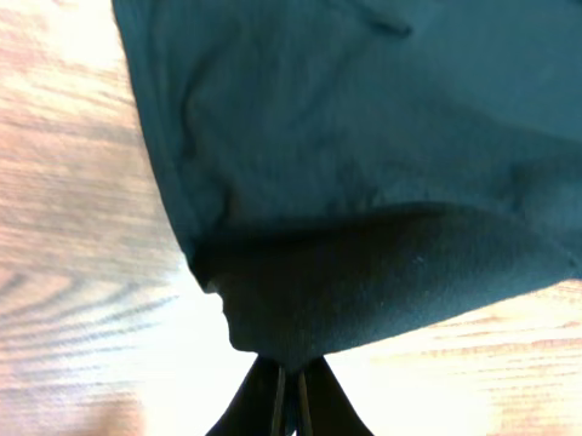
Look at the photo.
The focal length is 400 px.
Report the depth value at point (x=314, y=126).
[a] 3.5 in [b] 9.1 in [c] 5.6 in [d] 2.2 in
[b] 9.1 in
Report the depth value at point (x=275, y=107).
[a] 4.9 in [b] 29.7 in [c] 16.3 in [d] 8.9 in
[d] 8.9 in
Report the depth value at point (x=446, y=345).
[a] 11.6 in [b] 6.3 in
[a] 11.6 in
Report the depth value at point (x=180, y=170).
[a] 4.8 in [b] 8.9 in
[b] 8.9 in
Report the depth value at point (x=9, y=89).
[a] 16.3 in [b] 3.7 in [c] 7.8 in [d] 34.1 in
[c] 7.8 in
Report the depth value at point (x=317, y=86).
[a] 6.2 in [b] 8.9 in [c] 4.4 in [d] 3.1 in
[b] 8.9 in
